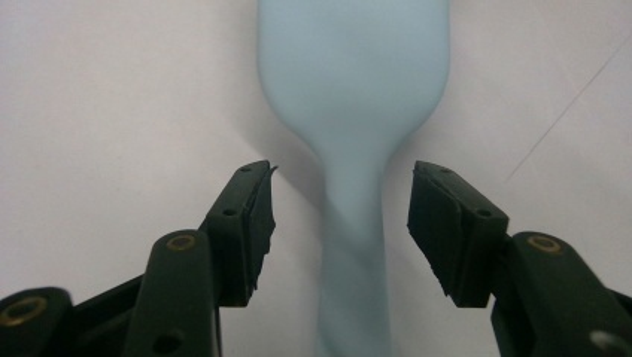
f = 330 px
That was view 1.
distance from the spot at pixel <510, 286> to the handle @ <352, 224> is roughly 2in
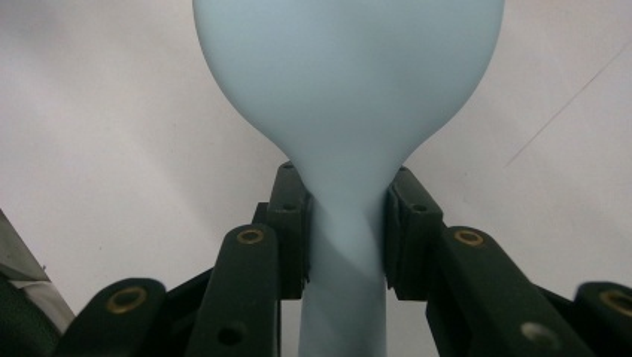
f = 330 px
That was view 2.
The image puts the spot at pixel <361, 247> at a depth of 3in.
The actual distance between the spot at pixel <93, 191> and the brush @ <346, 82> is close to 7in.
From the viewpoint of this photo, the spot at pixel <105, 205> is 7in away.
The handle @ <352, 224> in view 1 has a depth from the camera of 4in.
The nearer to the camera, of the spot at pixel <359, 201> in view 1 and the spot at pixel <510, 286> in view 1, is the spot at pixel <510, 286> in view 1.
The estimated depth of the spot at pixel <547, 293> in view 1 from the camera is 2in.
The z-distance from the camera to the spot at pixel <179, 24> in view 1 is 6in.
